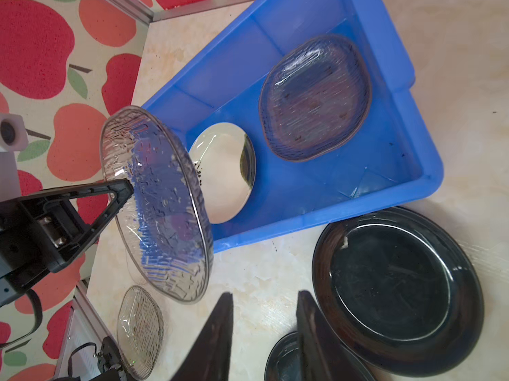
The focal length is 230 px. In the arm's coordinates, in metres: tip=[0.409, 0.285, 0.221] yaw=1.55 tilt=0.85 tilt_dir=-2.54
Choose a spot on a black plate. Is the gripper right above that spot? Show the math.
Black plate: pixel (395, 282)
Where the gripper would land: (358, 250)
Error right in the picture ≈ 0.034 m
Error up in the picture ≈ -0.027 m
Picture right, in the arm's axes = (cos(yaw), sin(yaw)) = (cos(1.55), sin(1.55)) = (0.021, 1.000)
Picture up, in the arm's axes = (-sin(yaw), cos(yaw)) = (-1.000, 0.021)
Move = error right × picture right + error up × picture up = 0.034 × (0.021, 1.000) + (-0.027) × (-1.000, 0.021) = (0.028, 0.033) m
Target = tip + move = (0.409, 0.285) + (0.028, 0.033) = (0.437, 0.318) m
Distance to move = √(0.028² + 0.033²) = 0.043 m
Lined up (within 0.02 m)? 0.043 ≥ 0.02, so no
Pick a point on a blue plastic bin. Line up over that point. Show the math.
Blue plastic bin: pixel (384, 170)
Where the gripper would land: (358, 250)
Error right in the picture ≈ 0.033 m
Error up in the picture ≈ 0.083 m
Picture right, in the arm's axes = (cos(yaw), sin(yaw)) = (cos(1.55), sin(1.55)) = (0.021, 1.000)
Picture up, in the arm's axes = (-sin(yaw), cos(yaw)) = (-1.000, 0.021)
Move = error right × picture right + error up × picture up = 0.033 × (0.021, 1.000) + 0.083 × (-1.000, 0.021) = (-0.082, 0.035) m
Target = tip + move = (0.409, 0.285) + (-0.082, 0.035) = (0.327, 0.320) m
Distance to move = √((-0.082)² + 0.035²) = 0.089 m
Lined up to begin with (within 0.02 m)? 0.089 ≥ 0.02, so no
